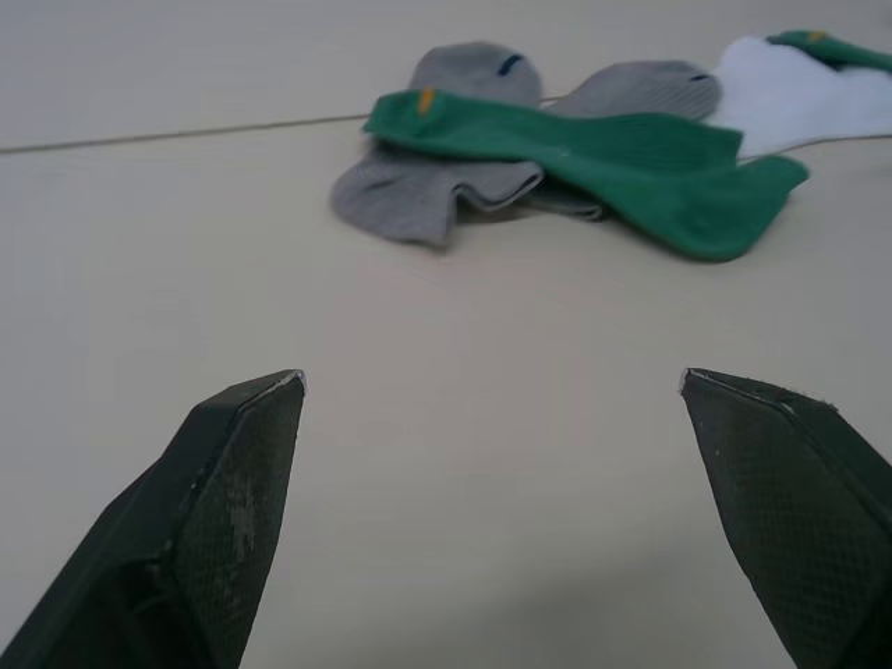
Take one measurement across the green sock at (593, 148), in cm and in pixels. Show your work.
Actual size: about 17.4 cm
Opposite edges: (448, 93), (774, 217)
Size in the image = sqrt((774 - 448)^2 + (217 - 93)^2) = 349 px
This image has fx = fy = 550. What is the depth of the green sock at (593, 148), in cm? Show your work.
Depth = focal length * actual size / size in the image = 550 * 17.4 / 349 = 27.4 cm
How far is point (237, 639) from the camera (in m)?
0.070
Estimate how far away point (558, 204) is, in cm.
26.1
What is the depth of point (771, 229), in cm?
25.7
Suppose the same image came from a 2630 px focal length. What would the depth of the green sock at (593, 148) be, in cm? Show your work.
Depth = focal length * actual size / size in the image = 2630 * 17.4 / 349 = 131.1 cm
